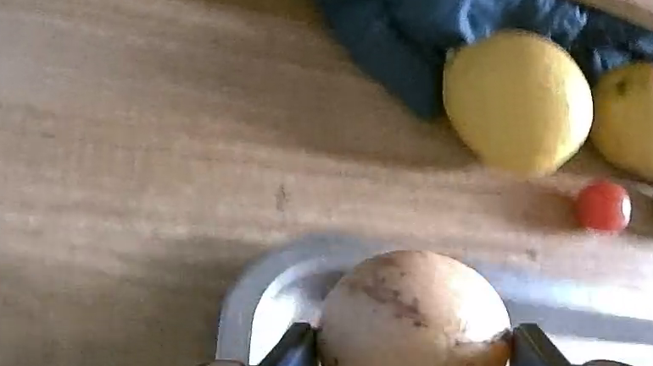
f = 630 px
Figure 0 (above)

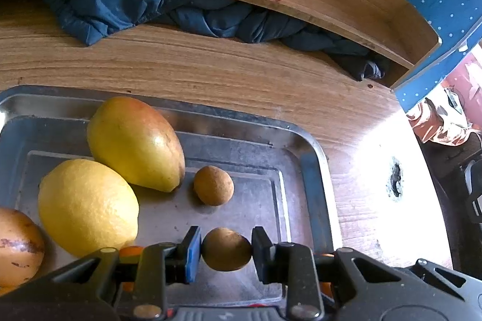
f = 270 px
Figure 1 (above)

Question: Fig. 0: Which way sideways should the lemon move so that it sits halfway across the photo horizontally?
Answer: left

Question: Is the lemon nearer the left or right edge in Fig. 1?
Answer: left

